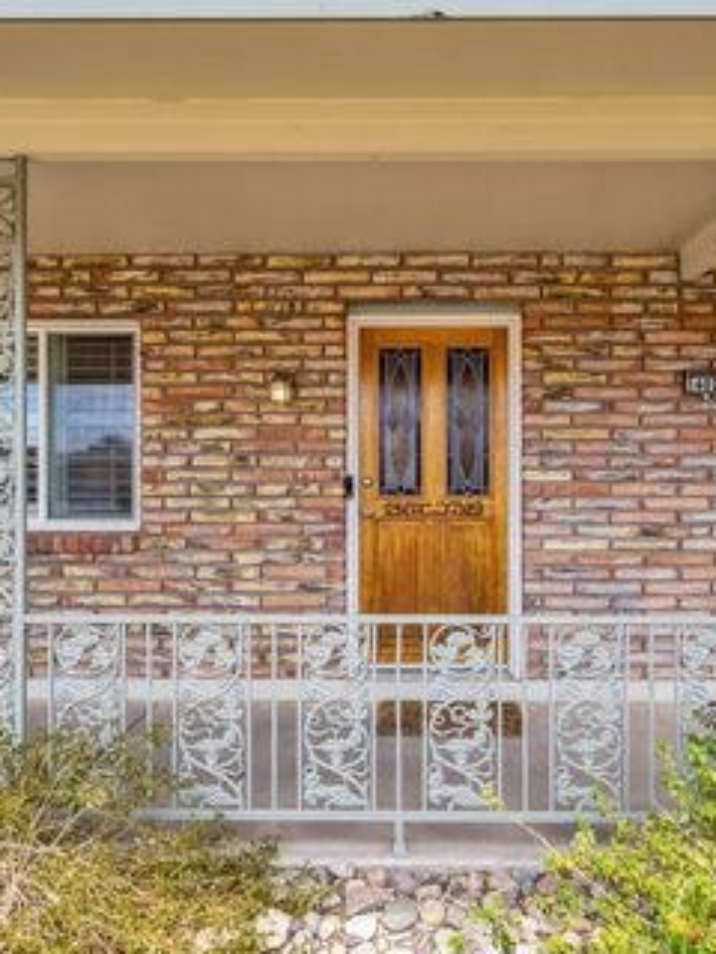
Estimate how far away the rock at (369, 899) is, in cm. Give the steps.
Edge pixels: (345, 896), (387, 896)
Real size: about 13.5 cm
Size in pixels = 387 - 345 = 42 px
Focal length: about 880 px
Depth = focal length * real size / size in pixels = 880 * 13.5 / 42 = 282.9 cm
